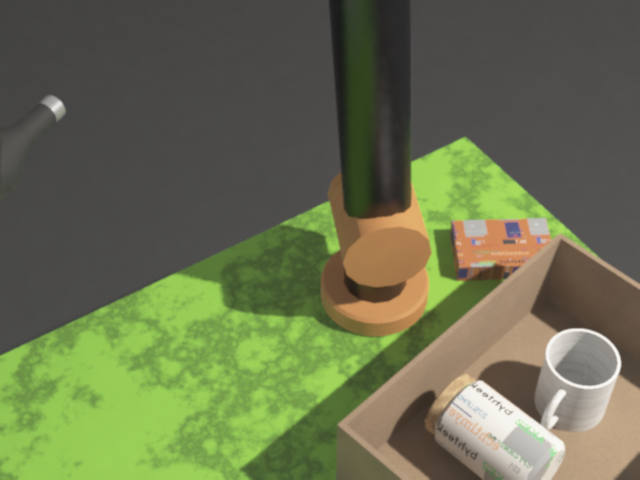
<question>How much distance separates the camera from the jar located at x=492, y=433?</question>
<answer>1.20 m</answer>
<question>Between the point at x=516, y=251 and the box located at x=495, y=246, what's the distance?</question>
<answer>0.03 m</answer>
<question>Give the depth of the mug located at x=578, y=367 relative to the camera.</question>
<answer>1.34 m</answer>
<question>Determine the distance from the mug located at x=578, y=367 to the jar located at x=492, y=433.</question>
<answer>0.20 m</answer>
<question>which is deeper the point at x=175, y=383 or the point at x=95, y=93</question>
<answer>The point at x=95, y=93</answer>
<question>Can you measure the point at x=175, y=383 to the point at x=259, y=442?</question>
<answer>0.14 m</answer>
<question>What's the camera depth reading for the box located at x=495, y=246?</question>
<answer>1.46 m</answer>
